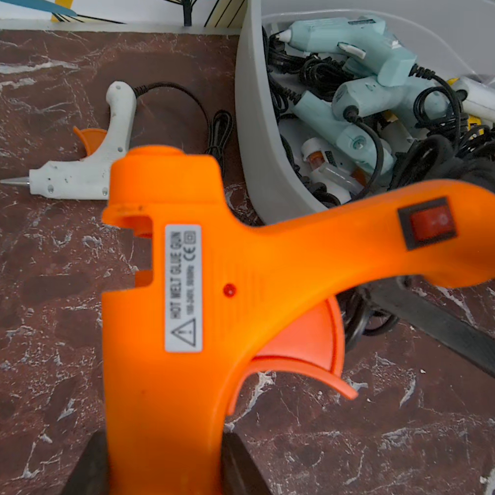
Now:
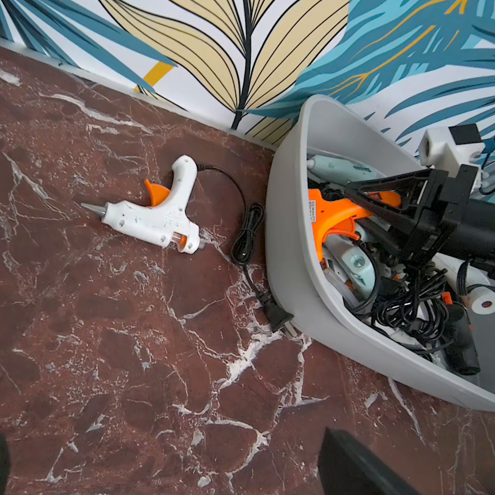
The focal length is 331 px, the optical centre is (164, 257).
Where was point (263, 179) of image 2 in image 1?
[230, 77]
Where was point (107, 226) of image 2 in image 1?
[40, 196]
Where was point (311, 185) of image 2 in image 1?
[290, 64]
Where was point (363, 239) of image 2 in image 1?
[361, 113]
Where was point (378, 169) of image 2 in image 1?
[386, 12]
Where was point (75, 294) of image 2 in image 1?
[18, 281]
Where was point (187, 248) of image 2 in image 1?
hidden
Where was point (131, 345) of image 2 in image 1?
[93, 319]
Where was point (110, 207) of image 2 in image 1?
[33, 174]
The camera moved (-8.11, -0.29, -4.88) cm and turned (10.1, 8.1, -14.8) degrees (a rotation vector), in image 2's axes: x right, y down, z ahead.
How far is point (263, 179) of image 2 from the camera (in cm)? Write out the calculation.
Match in image 1: (230, 77)
Lens distortion: small, but non-square pixels can throw off triangulation
Estimated depth: about 47.6 cm
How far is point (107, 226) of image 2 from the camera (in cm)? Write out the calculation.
Match in image 1: (40, 196)
Lens distortion: small
Corrected for the turn = (40, 196) rotated by (-10.1, -8.1, 14.8) degrees = (1, 216)
Shift in x = 1 - 107 = -106 px
Pixels from centre = 1 - 164 = -163 px
Depth = (focal length * move right - pixels from centre * move ahead) / shift = (331 * (-8.11) - (-163) * (-4.88)) / (-106) = (-2684.41 - 795.44) / (-106) = -3479.85 / (-106) = 32.8 cm
